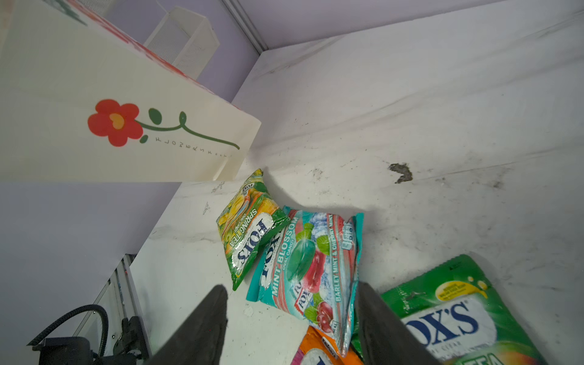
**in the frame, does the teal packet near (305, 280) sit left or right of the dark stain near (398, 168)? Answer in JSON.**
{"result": "left"}

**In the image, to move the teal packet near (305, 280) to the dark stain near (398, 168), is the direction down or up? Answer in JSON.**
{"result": "up"}

